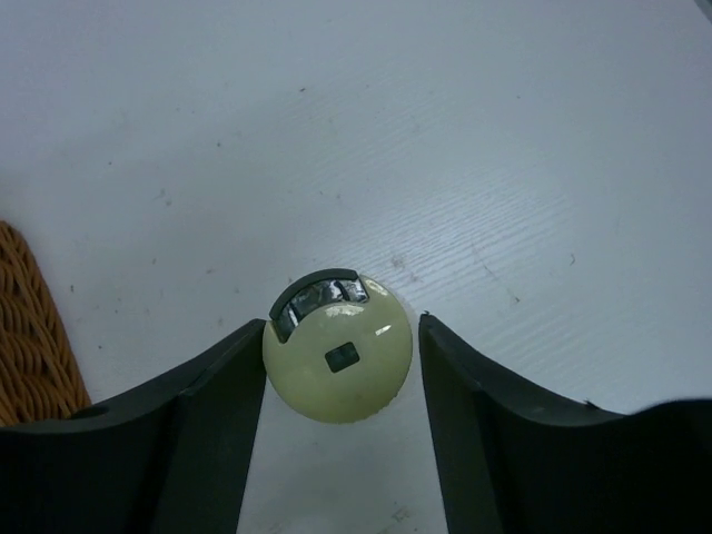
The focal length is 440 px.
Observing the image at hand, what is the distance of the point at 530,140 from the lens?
0.819ft

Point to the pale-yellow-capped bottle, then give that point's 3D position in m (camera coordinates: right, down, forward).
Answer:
[337,363], at (-0.006, 0.027, 0.128)

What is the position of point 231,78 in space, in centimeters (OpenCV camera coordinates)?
(-7.9, -12.0, 27.2)

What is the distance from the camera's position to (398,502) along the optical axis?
0.731 feet

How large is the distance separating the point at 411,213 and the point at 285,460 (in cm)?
15.0

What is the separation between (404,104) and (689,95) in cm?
16.3

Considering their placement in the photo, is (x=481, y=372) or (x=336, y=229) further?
(x=336, y=229)

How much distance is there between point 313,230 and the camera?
25.1 cm

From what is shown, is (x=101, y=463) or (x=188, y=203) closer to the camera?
(x=101, y=463)

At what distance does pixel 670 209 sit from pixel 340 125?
7.52 inches

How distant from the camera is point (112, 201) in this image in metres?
0.26

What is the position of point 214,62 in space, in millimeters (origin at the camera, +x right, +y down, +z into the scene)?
(-91, -132, 275)

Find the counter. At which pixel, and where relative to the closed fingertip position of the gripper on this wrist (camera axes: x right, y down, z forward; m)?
(501, 167), offset (0.087, -0.078, 0.099)

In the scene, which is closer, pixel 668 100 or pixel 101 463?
pixel 101 463

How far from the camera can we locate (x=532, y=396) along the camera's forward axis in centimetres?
8.0

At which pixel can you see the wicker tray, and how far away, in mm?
(28, 334), 225 mm

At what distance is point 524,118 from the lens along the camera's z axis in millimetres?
252

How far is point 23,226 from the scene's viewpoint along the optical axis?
266mm

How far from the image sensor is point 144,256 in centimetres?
25.7

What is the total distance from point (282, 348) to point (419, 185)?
15.2 cm
